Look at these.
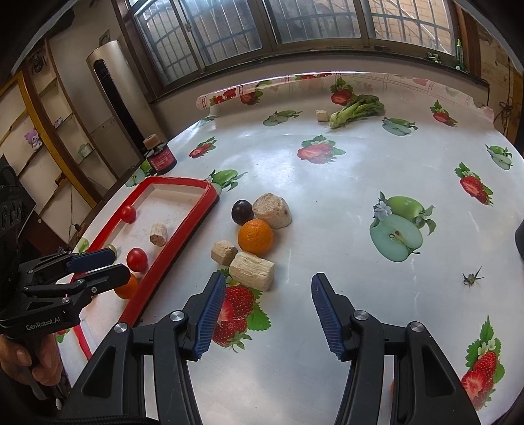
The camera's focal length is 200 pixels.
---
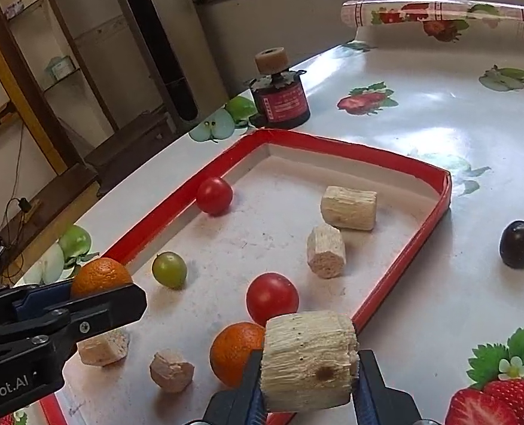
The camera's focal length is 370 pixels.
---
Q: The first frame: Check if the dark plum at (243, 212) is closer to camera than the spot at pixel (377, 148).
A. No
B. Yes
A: B
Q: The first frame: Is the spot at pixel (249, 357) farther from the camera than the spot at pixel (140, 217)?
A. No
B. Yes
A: A
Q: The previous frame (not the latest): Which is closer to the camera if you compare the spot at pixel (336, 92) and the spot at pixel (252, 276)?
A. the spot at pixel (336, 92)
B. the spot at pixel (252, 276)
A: B
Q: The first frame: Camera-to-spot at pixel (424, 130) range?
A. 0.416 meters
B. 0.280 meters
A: B
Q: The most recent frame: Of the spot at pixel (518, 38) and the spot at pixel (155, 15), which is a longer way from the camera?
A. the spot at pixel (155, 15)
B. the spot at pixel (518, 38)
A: A
